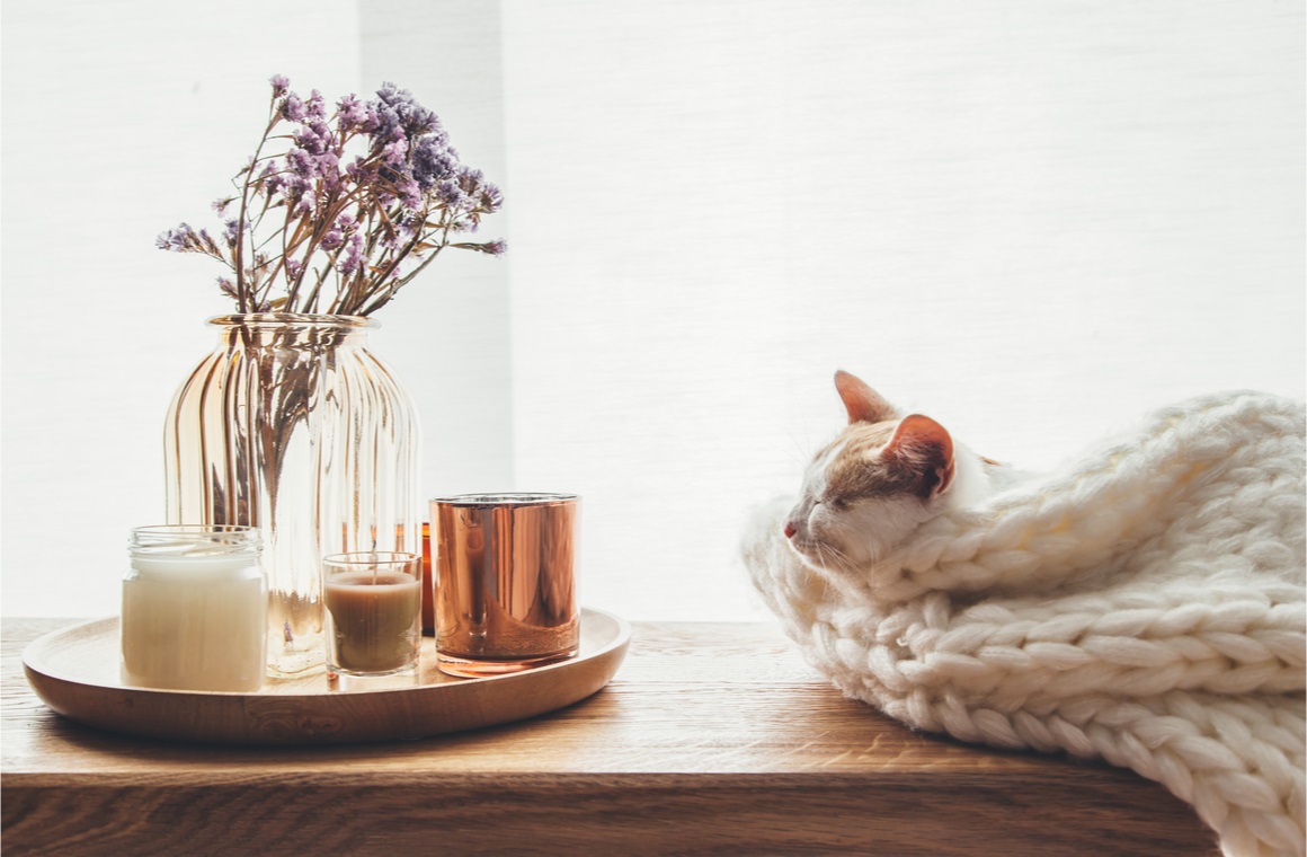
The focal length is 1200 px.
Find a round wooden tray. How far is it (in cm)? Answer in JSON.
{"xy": [310, 701], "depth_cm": 56.7}
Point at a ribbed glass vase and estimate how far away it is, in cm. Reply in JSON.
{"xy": [296, 459], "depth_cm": 69.9}
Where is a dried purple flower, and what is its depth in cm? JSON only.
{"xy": [341, 205], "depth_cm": 70.3}
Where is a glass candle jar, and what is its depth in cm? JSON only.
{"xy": [194, 609], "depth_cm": 60.8}
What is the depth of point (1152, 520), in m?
0.560
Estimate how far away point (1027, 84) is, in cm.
97.3
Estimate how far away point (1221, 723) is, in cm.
50.4
